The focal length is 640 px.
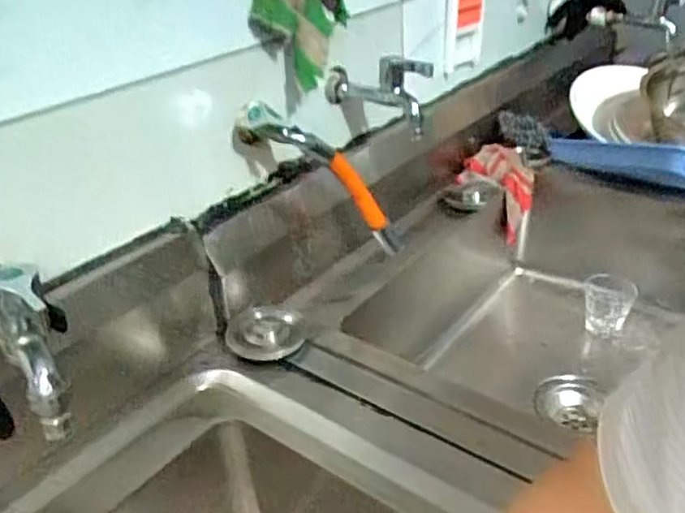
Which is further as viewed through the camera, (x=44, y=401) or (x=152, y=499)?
(x=152, y=499)

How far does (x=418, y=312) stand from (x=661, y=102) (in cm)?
51.4

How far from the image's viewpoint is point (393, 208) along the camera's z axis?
954mm

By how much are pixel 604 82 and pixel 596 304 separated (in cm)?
38.6

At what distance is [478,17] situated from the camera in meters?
0.991

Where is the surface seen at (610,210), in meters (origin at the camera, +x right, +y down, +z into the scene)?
(0.445, -0.076, 1.054)

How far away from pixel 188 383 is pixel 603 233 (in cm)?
77.1

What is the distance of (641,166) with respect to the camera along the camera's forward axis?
87.4 centimetres

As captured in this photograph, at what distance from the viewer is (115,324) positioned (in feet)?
1.909

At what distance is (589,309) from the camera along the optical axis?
968mm

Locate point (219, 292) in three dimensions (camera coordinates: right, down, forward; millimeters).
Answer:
(-127, 37, 657)

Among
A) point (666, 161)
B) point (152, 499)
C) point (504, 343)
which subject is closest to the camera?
point (152, 499)

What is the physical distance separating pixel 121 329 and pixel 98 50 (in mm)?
264

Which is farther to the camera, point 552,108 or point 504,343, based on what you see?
point 552,108

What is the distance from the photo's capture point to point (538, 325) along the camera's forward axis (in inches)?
39.22

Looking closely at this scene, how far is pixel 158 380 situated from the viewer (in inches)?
24.42

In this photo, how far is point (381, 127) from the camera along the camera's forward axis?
847 mm

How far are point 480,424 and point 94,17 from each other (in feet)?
1.627

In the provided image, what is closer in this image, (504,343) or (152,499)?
(152,499)

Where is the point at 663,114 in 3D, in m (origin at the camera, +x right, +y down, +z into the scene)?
(0.499, -0.221, 0.987)

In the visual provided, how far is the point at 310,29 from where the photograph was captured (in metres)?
0.644

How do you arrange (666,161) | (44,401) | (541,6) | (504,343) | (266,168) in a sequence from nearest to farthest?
(44,401) → (266,168) → (666,161) → (504,343) → (541,6)

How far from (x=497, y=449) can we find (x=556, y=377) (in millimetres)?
406
